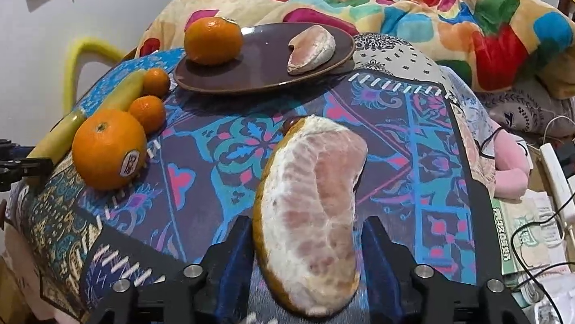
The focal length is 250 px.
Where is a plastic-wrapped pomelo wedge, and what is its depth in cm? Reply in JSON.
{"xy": [303, 218], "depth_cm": 10.8}
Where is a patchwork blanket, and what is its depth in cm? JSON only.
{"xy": [498, 36], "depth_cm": 39.1}
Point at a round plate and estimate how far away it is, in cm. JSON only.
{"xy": [260, 66], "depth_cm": 24.7}
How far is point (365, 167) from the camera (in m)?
0.15
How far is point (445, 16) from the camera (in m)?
0.57
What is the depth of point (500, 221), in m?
0.29
